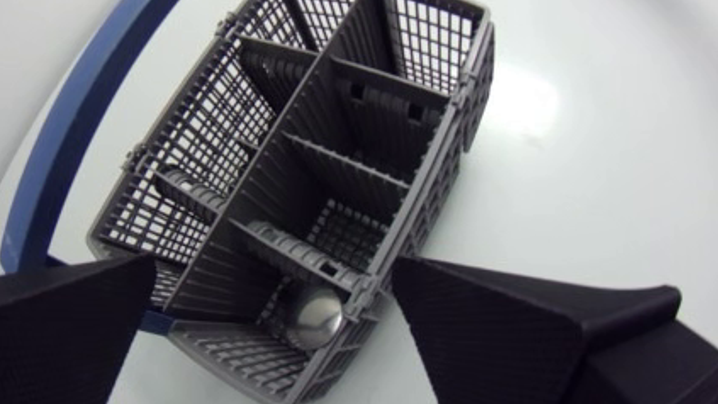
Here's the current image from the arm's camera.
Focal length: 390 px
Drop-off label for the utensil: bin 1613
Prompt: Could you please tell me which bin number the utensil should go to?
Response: Bin 1613

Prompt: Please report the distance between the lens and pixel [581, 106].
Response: 276 mm.

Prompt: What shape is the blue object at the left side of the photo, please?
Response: A curved arc

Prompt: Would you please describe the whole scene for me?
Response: A grey basket with several compartments and grid-like walls sits on a glossy white surface, with a shiny metal utensil in one of its compartments. A curved blue band runs along the left, and two dark gripper fingers reach in from the lower corners.

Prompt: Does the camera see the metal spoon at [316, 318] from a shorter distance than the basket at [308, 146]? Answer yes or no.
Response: Yes.

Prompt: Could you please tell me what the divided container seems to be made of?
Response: It seems to be made of plastic.

